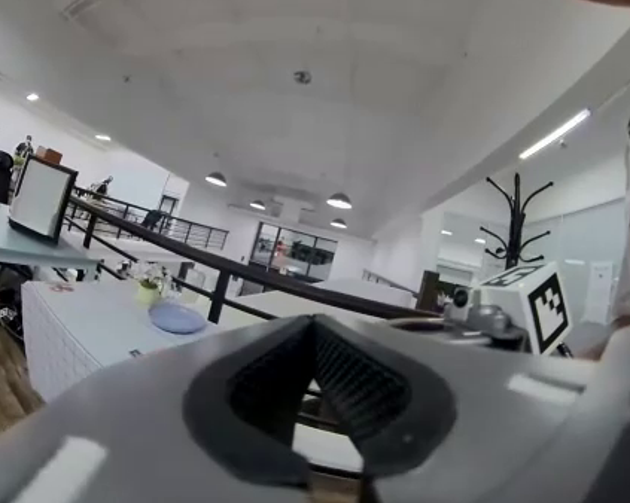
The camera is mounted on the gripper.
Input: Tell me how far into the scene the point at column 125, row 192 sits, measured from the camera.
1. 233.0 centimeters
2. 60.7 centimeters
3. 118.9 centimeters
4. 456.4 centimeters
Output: 4. 456.4 centimeters
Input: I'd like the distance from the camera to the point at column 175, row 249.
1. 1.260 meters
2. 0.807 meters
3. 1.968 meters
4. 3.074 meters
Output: 1. 1.260 meters
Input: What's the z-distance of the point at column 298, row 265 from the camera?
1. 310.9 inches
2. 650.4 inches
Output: 1. 310.9 inches
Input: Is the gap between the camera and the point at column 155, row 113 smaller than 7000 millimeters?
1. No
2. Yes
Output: 2. Yes
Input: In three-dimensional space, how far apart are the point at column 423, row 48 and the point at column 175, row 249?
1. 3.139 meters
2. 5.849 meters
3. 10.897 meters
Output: 1. 3.139 meters
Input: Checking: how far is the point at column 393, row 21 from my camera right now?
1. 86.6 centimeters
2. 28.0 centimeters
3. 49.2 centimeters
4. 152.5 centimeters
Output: 4. 152.5 centimeters
